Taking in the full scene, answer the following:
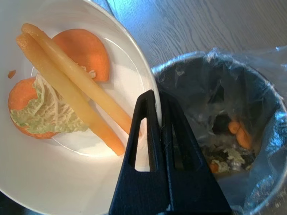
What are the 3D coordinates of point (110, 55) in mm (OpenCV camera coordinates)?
(-21, -32, 141)

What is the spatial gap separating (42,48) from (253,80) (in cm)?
21.0

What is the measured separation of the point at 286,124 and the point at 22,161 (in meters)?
0.22

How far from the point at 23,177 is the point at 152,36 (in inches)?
25.01

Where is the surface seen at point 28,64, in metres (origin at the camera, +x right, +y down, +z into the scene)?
(-0.076, -0.029, 0.151)

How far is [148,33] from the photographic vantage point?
72.3cm

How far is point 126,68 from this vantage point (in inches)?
5.52

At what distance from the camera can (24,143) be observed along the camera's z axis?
0.504 feet

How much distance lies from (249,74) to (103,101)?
17.8 centimetres

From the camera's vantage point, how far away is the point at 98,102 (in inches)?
5.37

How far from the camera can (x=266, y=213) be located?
0.20m

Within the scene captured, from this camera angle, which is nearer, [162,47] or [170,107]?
[170,107]

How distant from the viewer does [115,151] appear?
0.494ft

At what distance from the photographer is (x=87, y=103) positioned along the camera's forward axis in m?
0.14

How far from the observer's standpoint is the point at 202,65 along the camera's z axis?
0.28 metres

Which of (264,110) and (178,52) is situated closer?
(264,110)

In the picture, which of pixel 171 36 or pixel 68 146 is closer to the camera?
pixel 68 146
